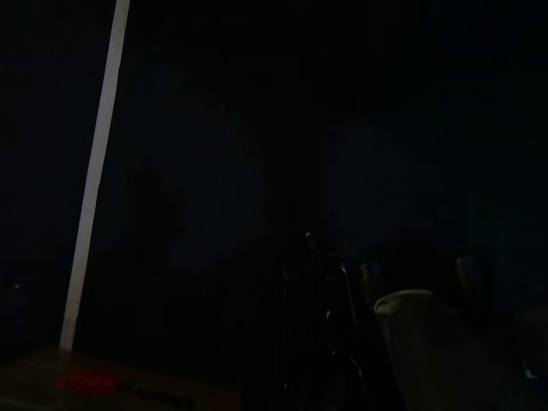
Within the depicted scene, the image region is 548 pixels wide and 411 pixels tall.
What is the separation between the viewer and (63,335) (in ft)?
2.130

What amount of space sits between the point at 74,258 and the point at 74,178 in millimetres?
149

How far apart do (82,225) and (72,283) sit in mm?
110

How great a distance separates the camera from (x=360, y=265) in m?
0.613

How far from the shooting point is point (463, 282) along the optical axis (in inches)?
23.40

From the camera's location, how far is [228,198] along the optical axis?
631mm

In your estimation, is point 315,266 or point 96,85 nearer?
point 315,266

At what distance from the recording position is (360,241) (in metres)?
0.613

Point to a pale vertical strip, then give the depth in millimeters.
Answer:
[94, 171], 650 millimeters

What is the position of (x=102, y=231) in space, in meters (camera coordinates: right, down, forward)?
(-0.326, 0.050, 0.648)

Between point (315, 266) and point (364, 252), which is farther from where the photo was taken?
point (364, 252)

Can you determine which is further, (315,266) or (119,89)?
(119,89)

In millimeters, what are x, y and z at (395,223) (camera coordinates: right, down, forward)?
(205, 32, 612)

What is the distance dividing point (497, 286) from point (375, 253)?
21.1 centimetres

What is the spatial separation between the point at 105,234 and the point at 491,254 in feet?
2.257

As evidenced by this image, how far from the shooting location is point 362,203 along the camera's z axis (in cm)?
61.6

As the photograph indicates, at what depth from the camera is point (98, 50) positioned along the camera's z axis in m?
0.659

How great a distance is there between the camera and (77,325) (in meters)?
0.649
